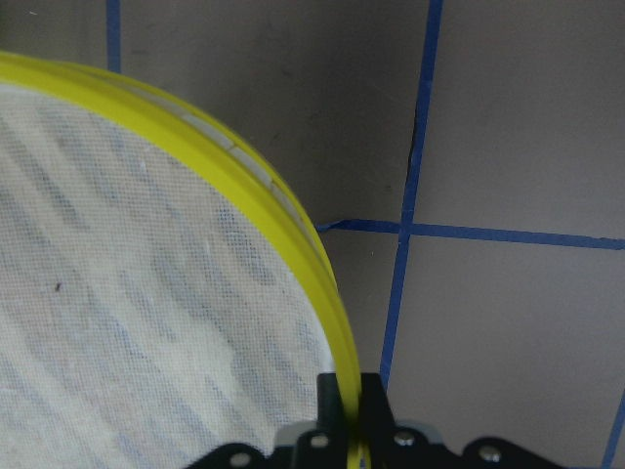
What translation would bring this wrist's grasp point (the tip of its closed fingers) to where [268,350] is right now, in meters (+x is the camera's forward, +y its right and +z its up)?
(0.004, -0.029, 0.017)

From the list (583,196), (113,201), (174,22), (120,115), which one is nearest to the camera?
(120,115)

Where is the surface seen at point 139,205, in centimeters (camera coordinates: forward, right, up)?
(14.7, -5.8, 0.8)

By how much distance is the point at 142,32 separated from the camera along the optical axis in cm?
33.2

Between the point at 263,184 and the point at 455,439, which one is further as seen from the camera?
the point at 455,439

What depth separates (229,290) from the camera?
0.16 m

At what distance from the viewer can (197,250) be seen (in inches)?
6.01

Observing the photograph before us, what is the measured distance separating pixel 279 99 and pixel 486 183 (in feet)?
0.59

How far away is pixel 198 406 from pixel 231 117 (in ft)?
0.78

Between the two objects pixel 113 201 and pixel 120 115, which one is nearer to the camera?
pixel 120 115

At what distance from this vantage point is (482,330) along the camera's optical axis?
40.4cm

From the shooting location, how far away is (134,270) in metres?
0.16

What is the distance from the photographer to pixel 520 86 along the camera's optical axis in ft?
1.15

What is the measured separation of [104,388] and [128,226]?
6.5 cm

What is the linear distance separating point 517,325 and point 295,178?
0.780 ft

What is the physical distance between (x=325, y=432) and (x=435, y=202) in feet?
0.93

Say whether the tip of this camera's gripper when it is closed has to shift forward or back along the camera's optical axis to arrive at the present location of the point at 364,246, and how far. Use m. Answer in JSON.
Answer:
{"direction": "forward", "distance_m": 0.221}

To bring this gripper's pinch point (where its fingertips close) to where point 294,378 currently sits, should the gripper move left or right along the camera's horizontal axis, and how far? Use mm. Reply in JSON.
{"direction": "left", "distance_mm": 20}

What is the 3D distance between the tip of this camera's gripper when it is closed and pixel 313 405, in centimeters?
1.6

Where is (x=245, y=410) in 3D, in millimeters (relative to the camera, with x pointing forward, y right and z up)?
(173, -28, -69)

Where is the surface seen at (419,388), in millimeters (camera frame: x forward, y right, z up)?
(418, 94, -145)

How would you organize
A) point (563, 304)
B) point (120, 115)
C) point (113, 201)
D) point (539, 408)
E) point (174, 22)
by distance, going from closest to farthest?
point (120, 115), point (113, 201), point (174, 22), point (563, 304), point (539, 408)

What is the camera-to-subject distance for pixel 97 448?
17.7cm

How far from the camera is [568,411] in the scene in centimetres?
43.0

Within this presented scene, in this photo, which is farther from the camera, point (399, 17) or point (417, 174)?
point (417, 174)

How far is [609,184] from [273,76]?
28.8 cm

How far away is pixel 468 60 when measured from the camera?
0.34 metres
